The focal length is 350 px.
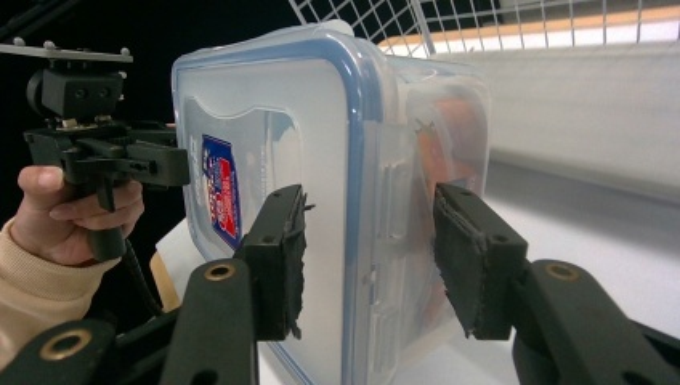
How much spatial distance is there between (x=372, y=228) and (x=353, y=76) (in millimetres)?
38

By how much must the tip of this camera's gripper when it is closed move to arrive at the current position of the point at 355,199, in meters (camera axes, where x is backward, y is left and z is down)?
(0.025, 0.005, -0.005)

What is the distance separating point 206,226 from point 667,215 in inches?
11.78

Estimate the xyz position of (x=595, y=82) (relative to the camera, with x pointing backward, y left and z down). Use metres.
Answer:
(-0.298, -0.221, -0.094)

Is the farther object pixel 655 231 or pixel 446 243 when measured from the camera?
pixel 655 231

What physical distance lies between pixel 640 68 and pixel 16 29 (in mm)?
1234

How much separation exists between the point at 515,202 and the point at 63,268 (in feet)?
1.26

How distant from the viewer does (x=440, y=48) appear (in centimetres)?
48.5

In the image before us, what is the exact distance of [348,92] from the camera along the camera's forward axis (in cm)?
8.5

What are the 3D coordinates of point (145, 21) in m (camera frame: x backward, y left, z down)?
(-0.942, 0.529, -0.464)

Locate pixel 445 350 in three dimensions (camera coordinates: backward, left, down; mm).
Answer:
(-225, -68, 103)

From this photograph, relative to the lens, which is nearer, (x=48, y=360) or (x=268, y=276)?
(x=48, y=360)

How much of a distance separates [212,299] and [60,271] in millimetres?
334

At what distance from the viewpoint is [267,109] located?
0.14 m

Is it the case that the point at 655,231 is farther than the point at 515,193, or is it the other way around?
the point at 515,193

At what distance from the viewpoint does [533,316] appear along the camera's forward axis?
2.51 inches

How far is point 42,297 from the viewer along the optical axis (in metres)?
0.30

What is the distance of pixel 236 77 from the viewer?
16.6 cm

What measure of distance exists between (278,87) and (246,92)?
0.04 meters

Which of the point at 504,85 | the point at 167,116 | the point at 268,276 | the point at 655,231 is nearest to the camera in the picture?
the point at 268,276

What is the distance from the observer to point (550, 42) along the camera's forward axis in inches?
14.50

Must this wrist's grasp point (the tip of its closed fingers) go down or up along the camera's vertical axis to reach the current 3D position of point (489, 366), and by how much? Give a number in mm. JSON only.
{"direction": "down", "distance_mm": 98}

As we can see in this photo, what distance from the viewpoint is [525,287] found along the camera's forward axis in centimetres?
6.8

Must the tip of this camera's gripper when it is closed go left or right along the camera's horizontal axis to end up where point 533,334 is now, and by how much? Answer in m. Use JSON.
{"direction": "right", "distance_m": 0.027}

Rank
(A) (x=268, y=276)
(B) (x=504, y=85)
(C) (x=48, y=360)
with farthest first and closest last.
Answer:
(B) (x=504, y=85), (A) (x=268, y=276), (C) (x=48, y=360)

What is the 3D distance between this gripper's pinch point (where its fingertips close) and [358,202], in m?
0.03

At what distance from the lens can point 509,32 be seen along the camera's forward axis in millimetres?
419
